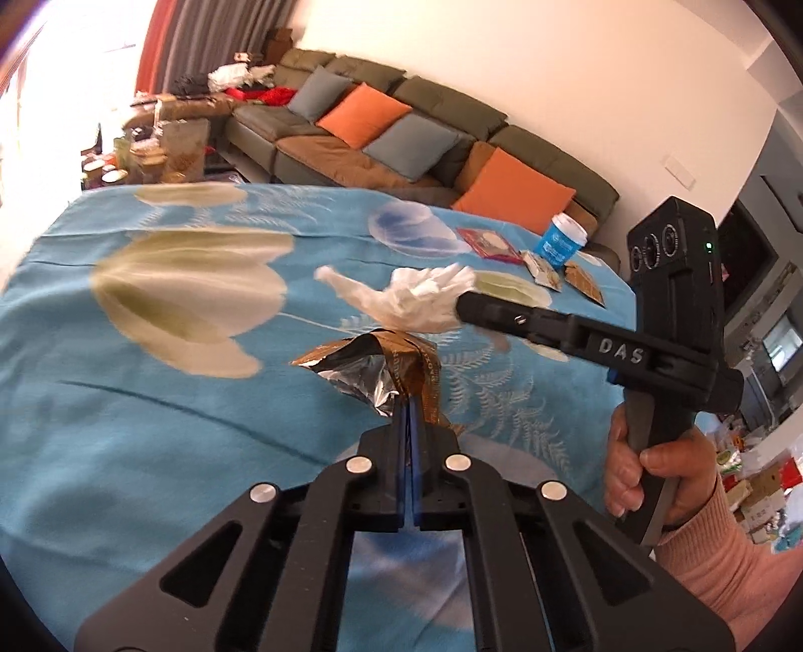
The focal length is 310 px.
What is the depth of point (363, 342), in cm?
12.2
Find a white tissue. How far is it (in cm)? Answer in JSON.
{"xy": [419, 300], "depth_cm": 15.9}
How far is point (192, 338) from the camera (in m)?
0.146
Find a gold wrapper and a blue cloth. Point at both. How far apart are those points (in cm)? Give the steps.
Gold wrapper: pixel (377, 365), depth ~ 12.3 cm
Blue cloth: pixel (149, 399), depth ~ 11.3 cm
Gap in the image plane ~ 12.0 cm
Depth gap = 12.3 - 11.3 = 1.0 cm
Distance = sqrt(gap in the image plane**2 + depth gap**2) = sqrt(12.0**2 + 1.0**2) = 12.0 cm
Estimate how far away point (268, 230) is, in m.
0.231
